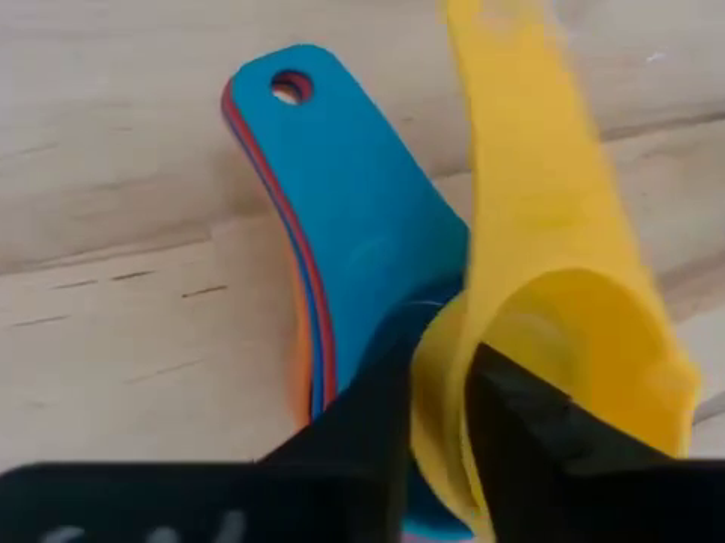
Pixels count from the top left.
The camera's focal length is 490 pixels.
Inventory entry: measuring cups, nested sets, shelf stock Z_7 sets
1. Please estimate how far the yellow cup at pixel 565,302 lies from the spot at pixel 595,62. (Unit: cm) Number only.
15.6
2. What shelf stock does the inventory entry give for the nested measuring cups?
Z_7 sets
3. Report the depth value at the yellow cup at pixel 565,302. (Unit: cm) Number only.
11.2
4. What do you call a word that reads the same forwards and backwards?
A palindrome
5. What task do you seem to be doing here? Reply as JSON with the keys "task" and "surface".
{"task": "stacking or unstacking measuring cups", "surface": "wooden tabletop"}
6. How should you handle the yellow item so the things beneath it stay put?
Grip its rim firmly but gently and lift it straight up before moving it sideways.
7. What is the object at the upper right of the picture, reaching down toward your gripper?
It is a yellow plastic measuring cup with a flat handle.
